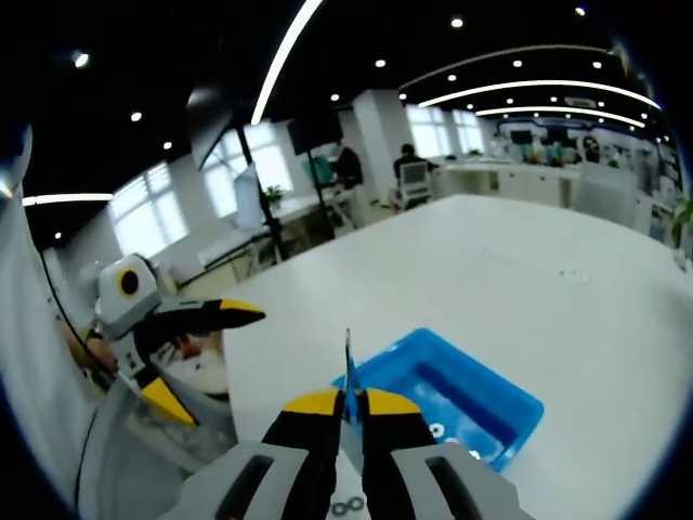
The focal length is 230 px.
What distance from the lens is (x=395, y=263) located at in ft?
1.72

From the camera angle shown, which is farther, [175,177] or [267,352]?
[175,177]

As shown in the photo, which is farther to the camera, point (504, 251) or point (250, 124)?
point (250, 124)

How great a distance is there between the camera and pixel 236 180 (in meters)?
0.84

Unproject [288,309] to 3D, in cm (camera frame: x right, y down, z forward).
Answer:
(-12.8, 6.5, 46.8)

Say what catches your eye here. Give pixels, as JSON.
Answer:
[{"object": "tweezers", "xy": [347, 362]}]

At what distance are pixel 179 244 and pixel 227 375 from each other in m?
4.24

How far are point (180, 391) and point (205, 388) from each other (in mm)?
403

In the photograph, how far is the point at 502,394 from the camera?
15.1cm

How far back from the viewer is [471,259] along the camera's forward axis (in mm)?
456

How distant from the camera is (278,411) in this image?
24.6 centimetres

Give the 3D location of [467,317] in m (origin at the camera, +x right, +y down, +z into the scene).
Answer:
(0.177, 0.060, 0.310)

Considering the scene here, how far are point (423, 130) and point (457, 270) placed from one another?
17.729 feet

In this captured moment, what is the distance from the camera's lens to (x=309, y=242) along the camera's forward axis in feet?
9.05

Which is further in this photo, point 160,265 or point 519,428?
point 160,265

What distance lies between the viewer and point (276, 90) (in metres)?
2.61

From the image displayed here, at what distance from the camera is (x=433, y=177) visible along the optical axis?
2.77 metres

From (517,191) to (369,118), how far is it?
2.64 meters
